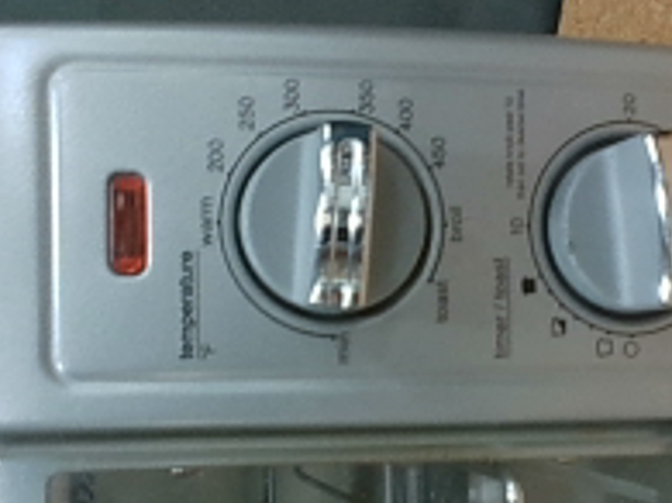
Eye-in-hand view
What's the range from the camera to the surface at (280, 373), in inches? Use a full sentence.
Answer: The depth of the surface at (280, 373) is 7.9 in.
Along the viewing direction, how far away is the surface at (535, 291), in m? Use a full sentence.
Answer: From the viewpoint of this photo, the surface at (535, 291) is 0.208 m away.
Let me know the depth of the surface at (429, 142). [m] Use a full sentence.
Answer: The camera is separated from the surface at (429, 142) by 0.206 m.
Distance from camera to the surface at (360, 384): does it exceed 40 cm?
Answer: No
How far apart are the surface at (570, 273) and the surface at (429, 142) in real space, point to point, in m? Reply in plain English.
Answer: Straight-line distance, the surface at (570, 273) to the surface at (429, 142): 0.038 m.
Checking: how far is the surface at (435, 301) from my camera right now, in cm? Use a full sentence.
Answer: Looking through the camera, the surface at (435, 301) is about 20.4 cm away.
